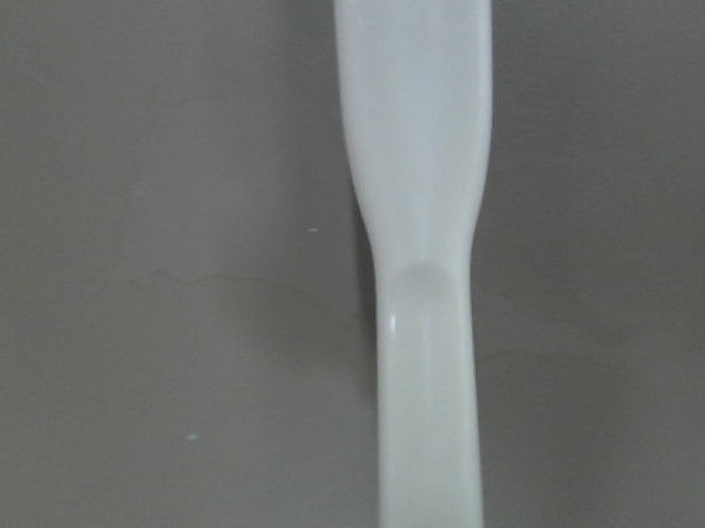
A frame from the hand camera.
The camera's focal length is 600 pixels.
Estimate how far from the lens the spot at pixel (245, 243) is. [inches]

9.2

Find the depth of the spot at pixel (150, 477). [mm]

248

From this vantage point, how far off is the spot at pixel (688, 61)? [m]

0.210

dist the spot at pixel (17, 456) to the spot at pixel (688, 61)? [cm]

30.2

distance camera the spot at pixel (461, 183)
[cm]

14.0

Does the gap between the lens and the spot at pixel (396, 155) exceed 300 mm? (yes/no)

no

